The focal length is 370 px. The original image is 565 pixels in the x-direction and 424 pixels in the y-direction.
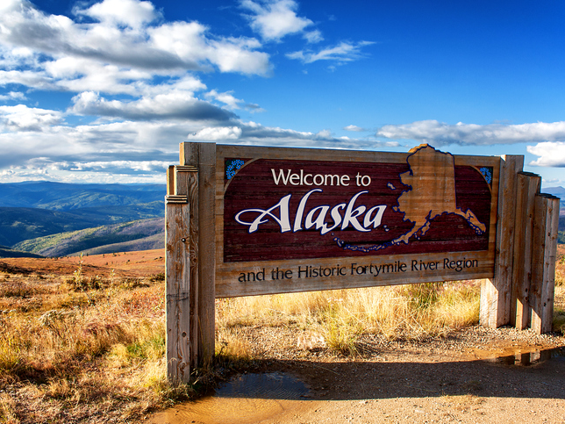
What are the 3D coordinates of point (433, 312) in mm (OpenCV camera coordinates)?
(2556, 1703, 6216)

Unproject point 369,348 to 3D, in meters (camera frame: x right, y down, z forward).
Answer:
(1.21, 1.90, 5.14)

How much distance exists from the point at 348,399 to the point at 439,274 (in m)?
2.68

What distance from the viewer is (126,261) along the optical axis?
1907 inches

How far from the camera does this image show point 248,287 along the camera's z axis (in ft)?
15.6

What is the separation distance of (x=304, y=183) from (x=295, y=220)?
0.51 meters

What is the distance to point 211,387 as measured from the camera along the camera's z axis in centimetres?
413

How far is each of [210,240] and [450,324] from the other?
4186 mm

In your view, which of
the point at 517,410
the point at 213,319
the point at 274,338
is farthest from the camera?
the point at 274,338

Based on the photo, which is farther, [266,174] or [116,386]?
[266,174]

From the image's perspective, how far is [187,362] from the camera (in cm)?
408

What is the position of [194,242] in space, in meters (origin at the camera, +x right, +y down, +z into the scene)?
(-1.02, 0.36, 4.34)

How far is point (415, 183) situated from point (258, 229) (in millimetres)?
2452

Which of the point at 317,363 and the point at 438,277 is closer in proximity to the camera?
the point at 317,363

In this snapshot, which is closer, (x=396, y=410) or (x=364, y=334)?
(x=396, y=410)

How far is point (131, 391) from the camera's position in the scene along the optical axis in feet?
12.7

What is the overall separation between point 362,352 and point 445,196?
262 cm

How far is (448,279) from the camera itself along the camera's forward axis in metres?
5.68

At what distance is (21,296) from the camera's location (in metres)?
9.15

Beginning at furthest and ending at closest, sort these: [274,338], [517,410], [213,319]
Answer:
[274,338] → [213,319] → [517,410]

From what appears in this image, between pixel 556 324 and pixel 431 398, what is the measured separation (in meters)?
3.49

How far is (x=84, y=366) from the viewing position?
4.41 m

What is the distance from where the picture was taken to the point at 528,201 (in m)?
5.80
